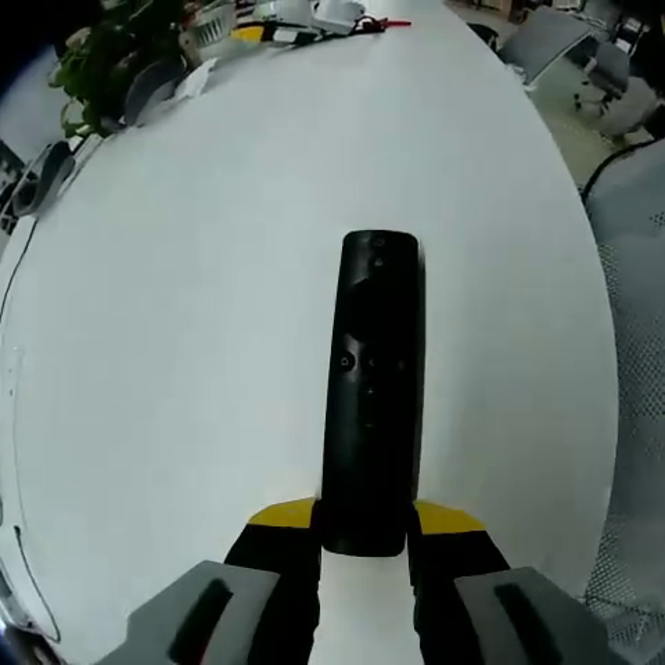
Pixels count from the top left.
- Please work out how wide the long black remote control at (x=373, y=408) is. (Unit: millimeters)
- 35 millimeters
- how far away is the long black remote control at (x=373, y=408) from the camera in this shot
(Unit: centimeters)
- 10.7 centimeters
